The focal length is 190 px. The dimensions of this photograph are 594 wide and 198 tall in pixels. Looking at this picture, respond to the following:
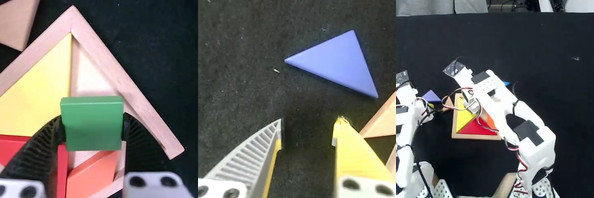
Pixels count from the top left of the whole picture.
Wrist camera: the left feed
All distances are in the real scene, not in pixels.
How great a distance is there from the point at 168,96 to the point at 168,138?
0.103 ft

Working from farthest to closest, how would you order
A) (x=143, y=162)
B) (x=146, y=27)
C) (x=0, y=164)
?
1. (x=0, y=164)
2. (x=146, y=27)
3. (x=143, y=162)

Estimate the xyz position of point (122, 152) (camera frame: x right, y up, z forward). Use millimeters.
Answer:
(18, -41, 144)

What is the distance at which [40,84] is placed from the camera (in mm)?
119

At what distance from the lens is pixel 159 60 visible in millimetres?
118

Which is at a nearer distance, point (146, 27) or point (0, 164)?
point (146, 27)

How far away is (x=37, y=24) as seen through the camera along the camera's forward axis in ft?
0.35

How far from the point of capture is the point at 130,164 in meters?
0.09

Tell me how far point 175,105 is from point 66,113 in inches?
2.94

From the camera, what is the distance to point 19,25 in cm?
10.5

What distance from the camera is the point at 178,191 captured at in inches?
2.90

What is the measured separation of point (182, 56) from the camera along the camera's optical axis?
0.387ft

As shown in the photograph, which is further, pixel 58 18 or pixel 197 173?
pixel 197 173

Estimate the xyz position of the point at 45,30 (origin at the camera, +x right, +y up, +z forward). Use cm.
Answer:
(-3.1, 3.9, 10.7)

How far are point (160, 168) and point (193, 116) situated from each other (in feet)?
0.22

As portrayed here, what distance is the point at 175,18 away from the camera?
0.11m

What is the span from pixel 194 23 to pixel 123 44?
42 mm
